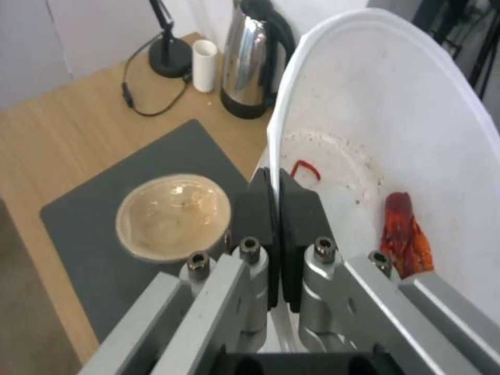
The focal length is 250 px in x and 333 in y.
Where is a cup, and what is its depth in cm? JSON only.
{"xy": [203, 48], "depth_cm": 74.0}
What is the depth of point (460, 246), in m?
0.197
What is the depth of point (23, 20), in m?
0.906
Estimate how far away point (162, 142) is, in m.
0.656
